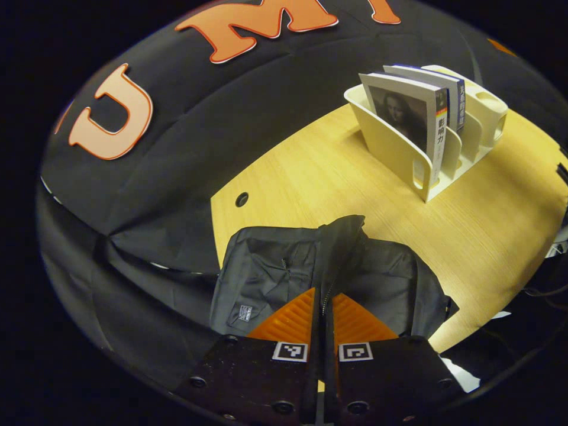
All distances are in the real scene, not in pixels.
1. What is the Euclidean distance between the spot at (298,206) and the spot at (191,191)?
~44.8 cm
2. What is the Euclidean distance between the spot at (303,215) and the spot at (176,219)?
~61.3 cm
3. What is the Euclidean distance between the spot at (340,81) and the spot at (375,265)?
~62.0 cm
4. Which has the larger depth value, the spot at (375,265) or the spot at (298,206)?
The spot at (298,206)
5. The spot at (176,219) closer than 30 cm to the lens?
No
6. Can you tell me which is farther away, the spot at (191,191) or the spot at (340,81)?
The spot at (191,191)
7. What's the depth of the spot at (303,215) in this frame?
~44.9 cm
